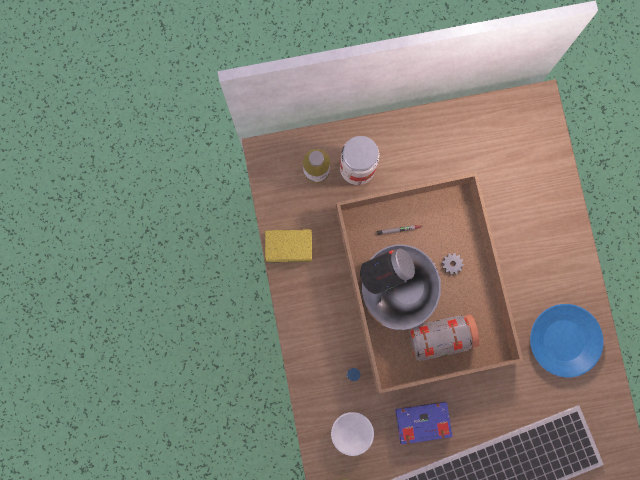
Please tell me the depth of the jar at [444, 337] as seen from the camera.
188 cm
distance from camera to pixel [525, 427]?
192 cm
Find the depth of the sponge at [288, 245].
195 cm
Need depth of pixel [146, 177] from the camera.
284 cm
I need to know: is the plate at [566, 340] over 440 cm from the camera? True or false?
false
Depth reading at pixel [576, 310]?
195 cm
